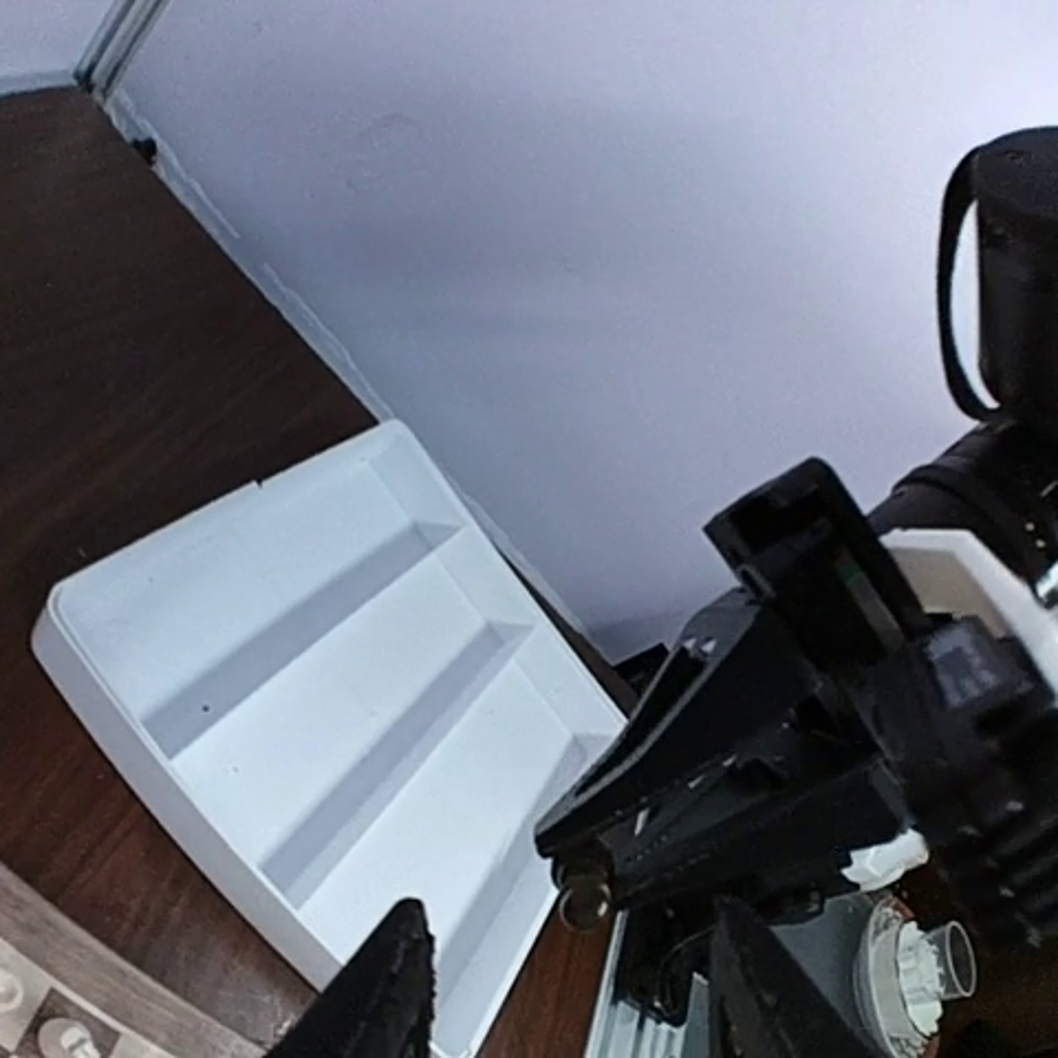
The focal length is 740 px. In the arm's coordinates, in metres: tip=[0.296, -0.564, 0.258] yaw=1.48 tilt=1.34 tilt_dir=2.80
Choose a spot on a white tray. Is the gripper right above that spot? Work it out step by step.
White tray: at (318, 673)
Where the gripper would land: (125, 1000)
Error right in the image ≈ 0.053 m
Error up in the image ≈ 0.191 m
Image right, in the arm's axes = (cos(yaw), sin(yaw)) = (cos(1.48), sin(1.48)) = (0.091, 0.996)
Image up, in the arm's axes = (-sin(yaw), cos(yaw)) = (-0.996, 0.091)
Move = error right × image right + error up × image up = 0.053 × (0.091, 0.996) + 0.191 × (-0.996, 0.091) = (-0.185, 0.070) m
Goal = tip + move = (0.296, -0.564) + (-0.185, 0.070) = (0.111, -0.494) m
Length of the move = √((-0.185)² + 0.070²) = 0.198 m
Lined up (within 0.02 m)? 0.198 ≥ 0.02, so no
